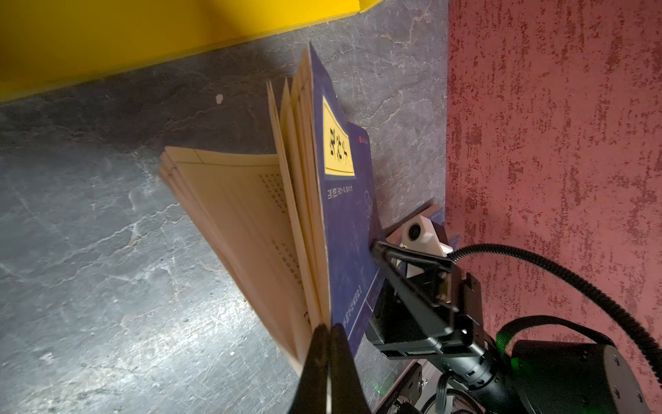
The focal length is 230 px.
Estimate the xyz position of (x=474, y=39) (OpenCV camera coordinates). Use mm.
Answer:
(304, -324, 483)

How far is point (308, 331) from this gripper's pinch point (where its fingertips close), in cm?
1.0

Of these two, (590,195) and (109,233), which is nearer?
(109,233)

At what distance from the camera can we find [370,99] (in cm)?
30.8

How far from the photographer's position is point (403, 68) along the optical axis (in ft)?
1.168

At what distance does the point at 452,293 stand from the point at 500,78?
475 millimetres

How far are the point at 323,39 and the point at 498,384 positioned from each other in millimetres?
349

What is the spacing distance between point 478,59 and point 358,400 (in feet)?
2.027

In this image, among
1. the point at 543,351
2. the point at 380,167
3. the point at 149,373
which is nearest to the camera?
the point at 149,373

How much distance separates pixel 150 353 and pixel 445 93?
558 millimetres

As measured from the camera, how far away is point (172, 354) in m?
0.174

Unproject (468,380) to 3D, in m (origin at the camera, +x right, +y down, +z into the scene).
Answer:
(0.122, 0.142, 0.202)

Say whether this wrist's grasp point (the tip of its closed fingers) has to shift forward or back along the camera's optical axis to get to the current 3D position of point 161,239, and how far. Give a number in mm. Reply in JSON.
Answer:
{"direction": "forward", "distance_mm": 70}

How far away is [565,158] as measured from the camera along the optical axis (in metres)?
0.416

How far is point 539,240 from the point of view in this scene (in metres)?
0.464

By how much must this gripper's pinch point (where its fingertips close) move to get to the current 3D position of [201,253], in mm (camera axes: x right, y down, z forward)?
(-99, -16, 88)

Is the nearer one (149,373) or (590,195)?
(149,373)

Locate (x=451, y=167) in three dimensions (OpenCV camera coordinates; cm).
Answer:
(29.6, -8.7, 56.1)

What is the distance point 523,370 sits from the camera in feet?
0.619

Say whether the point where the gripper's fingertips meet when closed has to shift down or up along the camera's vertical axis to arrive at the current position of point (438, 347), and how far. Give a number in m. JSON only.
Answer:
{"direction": "down", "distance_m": 0.054}

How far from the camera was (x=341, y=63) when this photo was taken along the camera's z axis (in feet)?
0.880

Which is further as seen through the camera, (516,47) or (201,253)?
(516,47)

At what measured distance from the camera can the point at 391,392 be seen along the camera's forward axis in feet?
1.333

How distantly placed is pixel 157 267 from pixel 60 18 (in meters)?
0.139

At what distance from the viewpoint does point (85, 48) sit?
12.5 cm

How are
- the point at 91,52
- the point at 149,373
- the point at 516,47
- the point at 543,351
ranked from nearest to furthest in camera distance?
1. the point at 91,52
2. the point at 149,373
3. the point at 543,351
4. the point at 516,47

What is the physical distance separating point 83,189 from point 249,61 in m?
0.144
